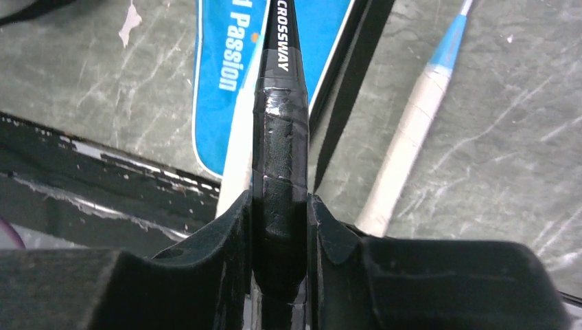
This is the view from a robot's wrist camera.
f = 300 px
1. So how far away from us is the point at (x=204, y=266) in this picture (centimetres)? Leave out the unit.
5.8
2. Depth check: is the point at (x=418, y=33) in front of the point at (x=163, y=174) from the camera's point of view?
yep
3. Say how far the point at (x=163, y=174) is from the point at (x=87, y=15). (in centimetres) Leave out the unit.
16.7
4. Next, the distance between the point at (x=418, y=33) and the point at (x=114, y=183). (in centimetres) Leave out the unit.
33.8
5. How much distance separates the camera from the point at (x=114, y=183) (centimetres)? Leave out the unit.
31.8
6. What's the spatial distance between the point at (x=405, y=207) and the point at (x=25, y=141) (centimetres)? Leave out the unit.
40.6
